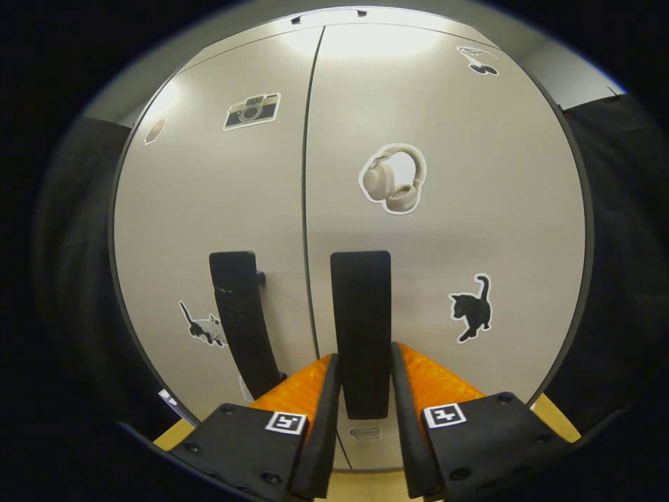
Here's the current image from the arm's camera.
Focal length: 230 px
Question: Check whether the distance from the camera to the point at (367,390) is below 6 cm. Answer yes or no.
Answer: No

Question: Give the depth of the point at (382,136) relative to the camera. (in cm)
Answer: 14.0

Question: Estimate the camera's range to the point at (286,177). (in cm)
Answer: 15.4

